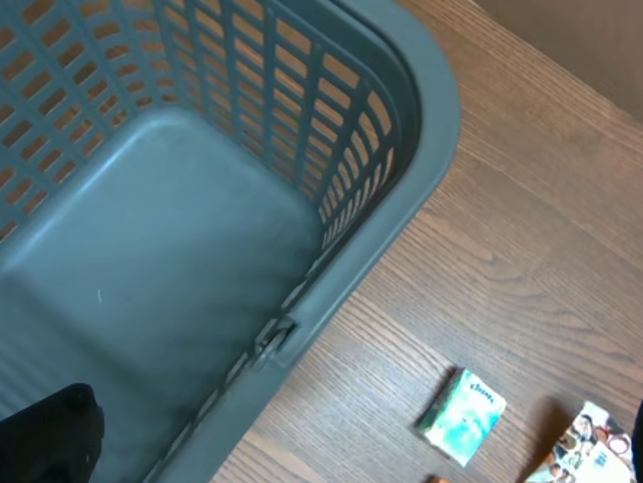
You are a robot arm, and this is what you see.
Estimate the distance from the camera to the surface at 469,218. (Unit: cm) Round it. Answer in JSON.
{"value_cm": 51}
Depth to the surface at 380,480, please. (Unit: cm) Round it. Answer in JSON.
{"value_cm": 44}
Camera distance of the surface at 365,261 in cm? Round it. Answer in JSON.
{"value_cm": 19}
